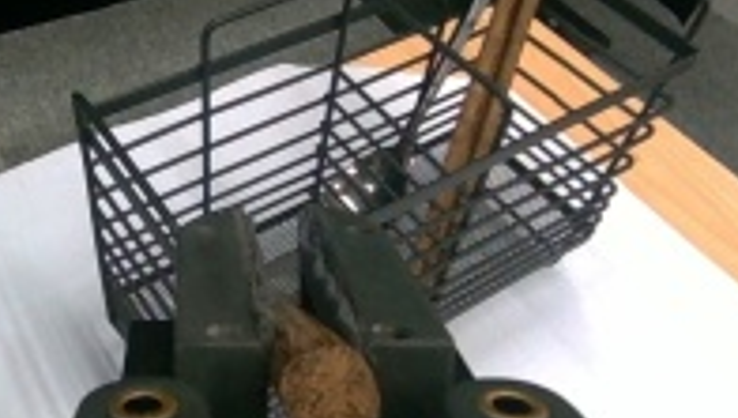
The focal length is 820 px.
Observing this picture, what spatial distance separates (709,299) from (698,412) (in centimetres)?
6.3

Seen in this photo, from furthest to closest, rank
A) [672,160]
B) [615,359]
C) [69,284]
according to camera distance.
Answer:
1. [672,160]
2. [615,359]
3. [69,284]

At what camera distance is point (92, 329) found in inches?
13.29

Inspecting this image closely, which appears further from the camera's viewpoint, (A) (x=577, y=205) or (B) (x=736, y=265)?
(B) (x=736, y=265)

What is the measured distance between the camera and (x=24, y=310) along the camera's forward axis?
336mm

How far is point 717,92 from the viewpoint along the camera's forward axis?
1599mm

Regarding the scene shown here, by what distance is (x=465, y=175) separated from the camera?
0.251 metres

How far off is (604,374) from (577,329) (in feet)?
0.075

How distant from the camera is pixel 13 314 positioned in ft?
1.096

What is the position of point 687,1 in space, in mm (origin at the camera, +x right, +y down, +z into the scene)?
(464, -310, 1353)

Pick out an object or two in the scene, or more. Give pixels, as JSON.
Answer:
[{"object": "black wire basket", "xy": [348, 156]}]

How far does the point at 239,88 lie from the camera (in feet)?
1.505

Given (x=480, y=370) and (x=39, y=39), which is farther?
(x=39, y=39)

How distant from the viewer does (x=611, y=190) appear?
362 mm

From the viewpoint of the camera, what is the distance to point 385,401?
0.078 m

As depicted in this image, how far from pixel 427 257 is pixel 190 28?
1195mm

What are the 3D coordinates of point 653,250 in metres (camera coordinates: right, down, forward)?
(0.131, 0.020, 0.423)

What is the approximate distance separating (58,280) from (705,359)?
11.21 inches
